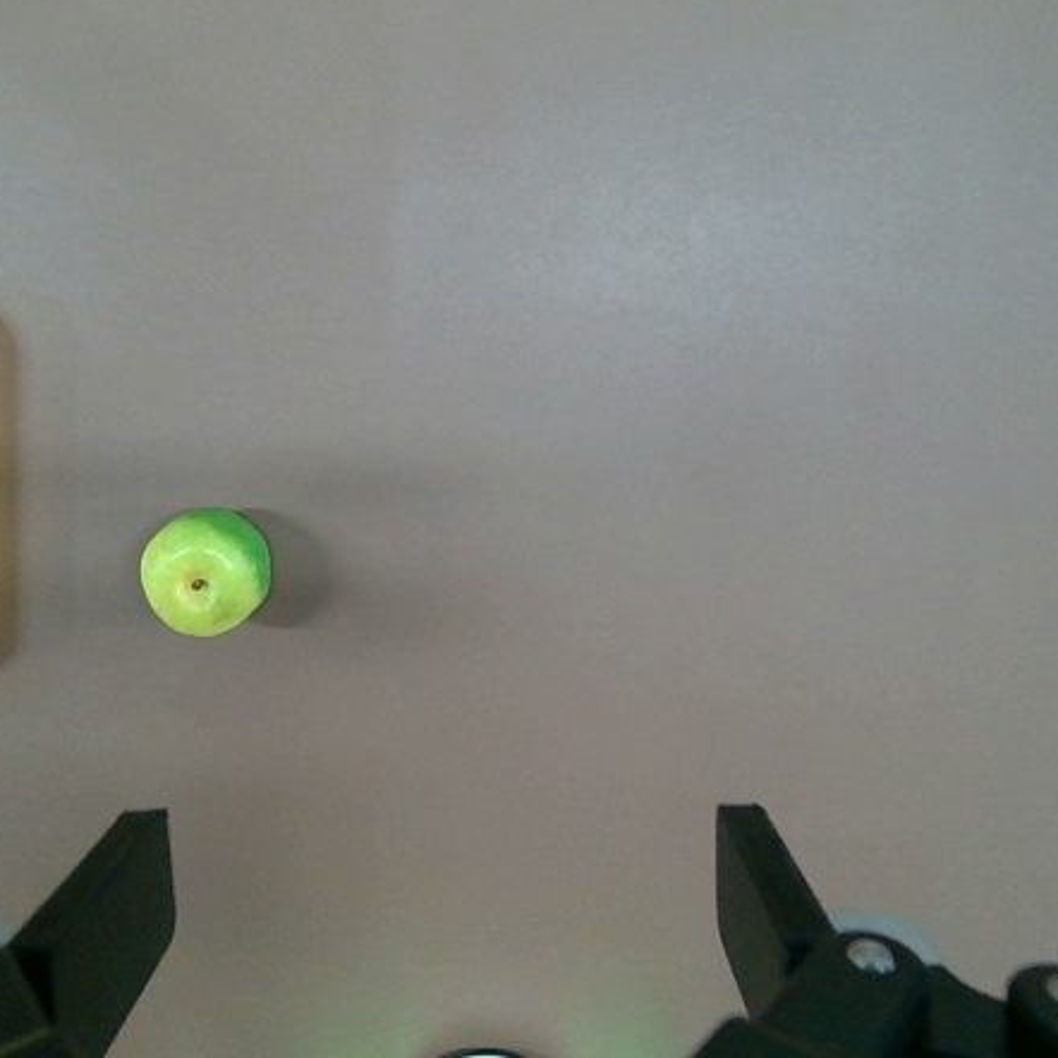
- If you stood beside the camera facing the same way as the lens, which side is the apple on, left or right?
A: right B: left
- B
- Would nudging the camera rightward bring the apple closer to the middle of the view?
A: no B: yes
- A
